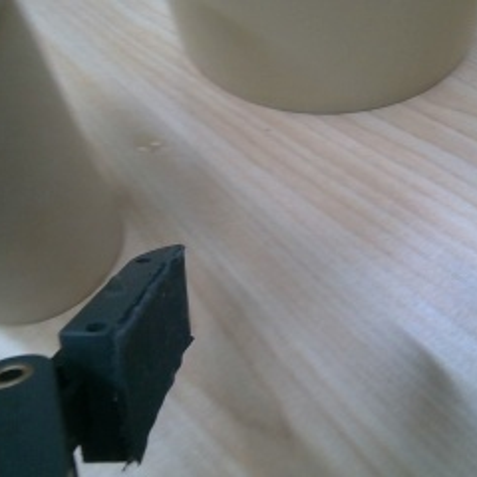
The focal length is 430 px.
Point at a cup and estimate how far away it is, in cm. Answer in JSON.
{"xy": [305, 54], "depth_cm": 14.4}
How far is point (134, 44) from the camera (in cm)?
18.9
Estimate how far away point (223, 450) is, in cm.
10.9
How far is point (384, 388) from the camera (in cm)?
11.6
